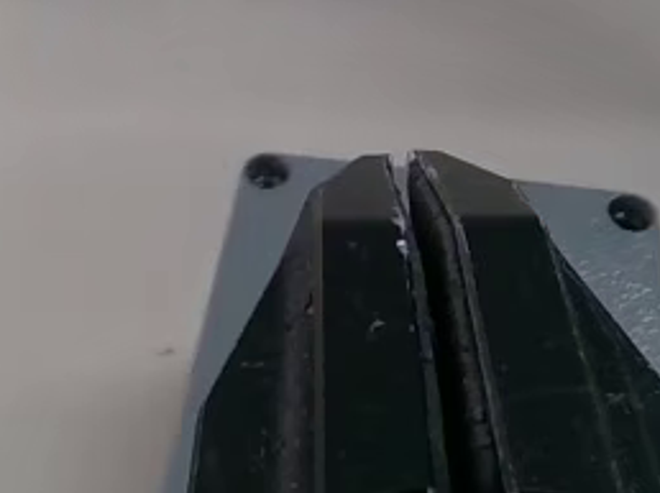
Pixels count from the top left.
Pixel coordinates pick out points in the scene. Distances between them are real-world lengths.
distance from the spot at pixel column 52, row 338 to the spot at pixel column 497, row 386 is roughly 16.5 cm
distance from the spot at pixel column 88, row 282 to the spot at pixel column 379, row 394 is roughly 16.6 cm
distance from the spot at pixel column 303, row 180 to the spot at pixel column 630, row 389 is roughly 11.0 cm
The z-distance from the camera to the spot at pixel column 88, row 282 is 22.2 cm.
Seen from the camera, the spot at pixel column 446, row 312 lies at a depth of 7.2 cm.
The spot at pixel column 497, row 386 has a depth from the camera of 6.5 cm.
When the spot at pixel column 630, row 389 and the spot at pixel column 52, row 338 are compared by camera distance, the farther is the spot at pixel column 52, row 338.
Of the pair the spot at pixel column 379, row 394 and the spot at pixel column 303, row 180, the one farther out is the spot at pixel column 303, row 180.
